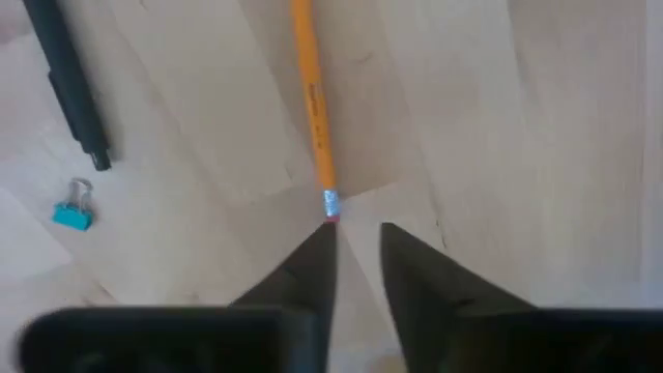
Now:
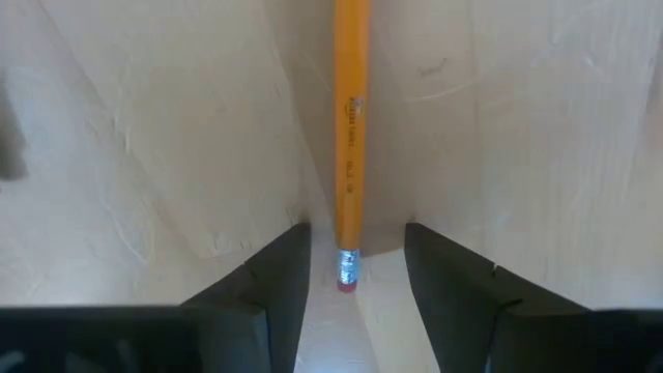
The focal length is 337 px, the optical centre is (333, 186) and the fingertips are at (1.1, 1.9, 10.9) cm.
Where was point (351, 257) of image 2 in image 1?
[331, 195]
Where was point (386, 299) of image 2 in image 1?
[364, 229]
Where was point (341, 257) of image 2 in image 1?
[324, 196]
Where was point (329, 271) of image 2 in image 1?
[320, 209]
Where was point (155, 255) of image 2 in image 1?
[208, 207]
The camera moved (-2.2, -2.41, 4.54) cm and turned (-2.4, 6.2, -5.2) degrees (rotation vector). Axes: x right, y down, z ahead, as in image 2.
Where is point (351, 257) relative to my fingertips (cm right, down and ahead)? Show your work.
In image 1: (331, 195)
Lens distortion: small
With the camera's turn undone = (331, 195) rotated by (2.4, -6.2, 5.2) degrees = (294, 179)
Shift in y = 179 − 257 = -78 px
Pixels from centre = 179 − 186 = -7 px
Depth = (focal length × move down − pixels from centre × move ahead) ÷ shift = (337 × (-2.41) − (-7) × 4.54) ÷ (-78) = (-812.17 − (-31.78)) ÷ (-78) = -780.39 ÷ (-78) = 10.0 cm
Right of the camera = (x − centre x) × depth ÷ focal length = (351 − 333) × 10.0 ÷ 337 = 0.5 cm
Down from the camera = (y − centre y) × depth ÷ focal length = (257 − 186) × 10.0 ÷ 337 = 2.1 cm
From the fingertips = (right, down, depth) − fingertips = (0.5, 2.1, 10.0) − (1.1, 1.9, 10.9) = (-0.6, 0.2, -0.9) cm
Between the fingers? yes
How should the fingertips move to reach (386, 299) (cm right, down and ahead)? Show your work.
In image 1: (364, 229)
Lens distortion: small
With the camera's turn undone = (364, 229) rotated by (2.4, -6.2, 5.2) degrees = (324, 216)
Shift in y = 216 − 299 = -83 px
Pixels from centre = 216 − 186 = 30 px
Depth = (focal length × move down − pixels from centre × move ahead) ÷ shift = (337 × (-2.41) − 30 × 4.54) ÷ (-83) = (-812.17 − 136.2) ÷ (-83) = -948.37 ÷ (-83) = 11.4 cm
Right of the camera = (x − centre x) × depth ÷ focal length = (386 − 333) × 11.4 ÷ 337 = 1.8 cm
Down from the camera = (y − centre y) × depth ÷ focal length = (299 − 186) × 11.4 ÷ 337 = 3.8 cm
From the fingertips = (right, down, depth) − fingertips = (1.8, 3.8, 11.4) − (1.1, 1.9, 10.9) = (0.7, 1.9, 0.5) cm
Between the fingers? no
